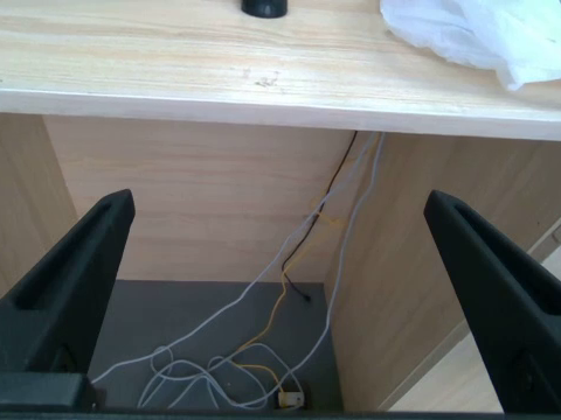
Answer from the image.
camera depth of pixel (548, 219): 0.448 meters.
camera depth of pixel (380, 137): 0.871 meters.
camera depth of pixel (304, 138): 0.889 meters.
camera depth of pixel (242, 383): 1.059 meters.
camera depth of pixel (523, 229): 0.484 meters.
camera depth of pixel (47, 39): 0.347 meters.
